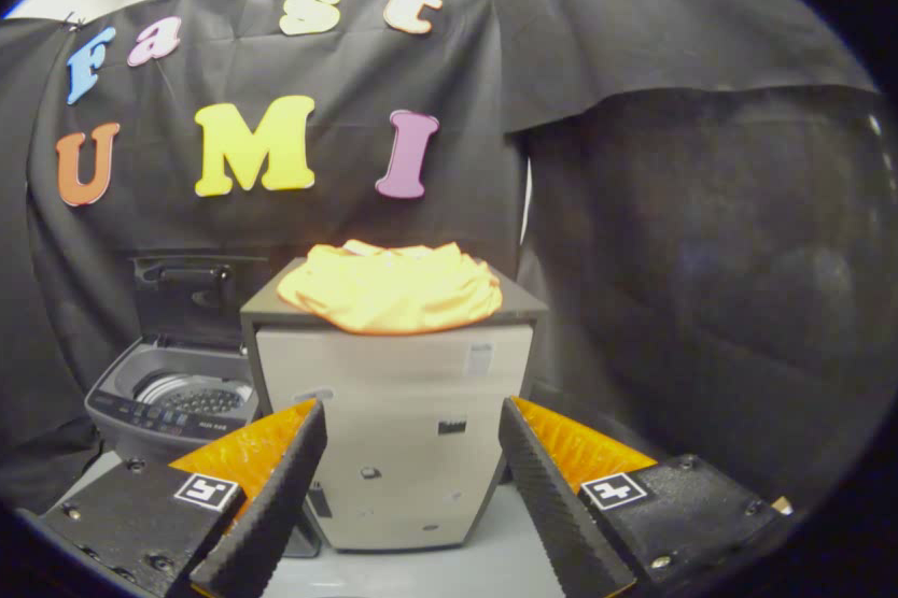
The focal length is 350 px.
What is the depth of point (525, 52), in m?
0.74
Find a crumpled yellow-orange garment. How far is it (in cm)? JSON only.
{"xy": [392, 286], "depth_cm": 41.6}
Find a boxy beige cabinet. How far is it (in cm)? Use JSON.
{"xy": [397, 437], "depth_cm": 46.2}
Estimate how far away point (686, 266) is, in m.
0.46
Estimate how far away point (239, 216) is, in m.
0.90
